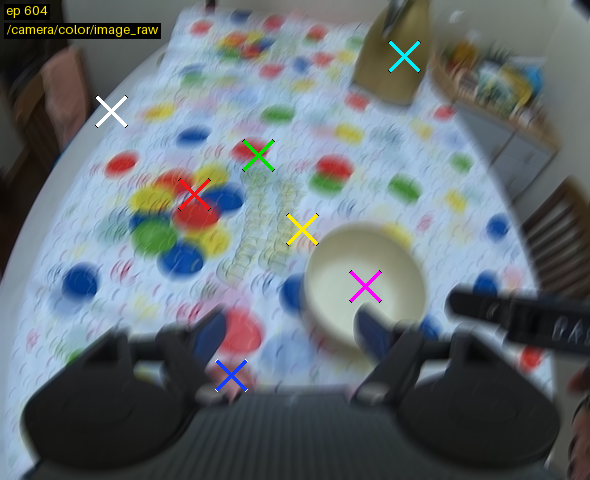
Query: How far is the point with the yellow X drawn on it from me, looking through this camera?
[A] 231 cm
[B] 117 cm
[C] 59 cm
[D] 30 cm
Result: [D]
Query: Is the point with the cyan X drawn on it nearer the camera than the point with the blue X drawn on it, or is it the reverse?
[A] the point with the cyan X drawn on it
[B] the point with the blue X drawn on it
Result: [B]
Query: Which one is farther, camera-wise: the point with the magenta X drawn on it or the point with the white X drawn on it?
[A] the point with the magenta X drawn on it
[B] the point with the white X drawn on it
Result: [B]
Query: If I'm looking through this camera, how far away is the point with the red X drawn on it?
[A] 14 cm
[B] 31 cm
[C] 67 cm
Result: [B]
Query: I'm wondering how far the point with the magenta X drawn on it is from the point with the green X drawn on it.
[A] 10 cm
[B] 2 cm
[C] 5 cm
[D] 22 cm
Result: [D]
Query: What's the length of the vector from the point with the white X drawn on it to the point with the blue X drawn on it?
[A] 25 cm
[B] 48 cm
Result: [B]
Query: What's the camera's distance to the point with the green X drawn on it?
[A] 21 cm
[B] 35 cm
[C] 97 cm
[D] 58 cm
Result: [B]
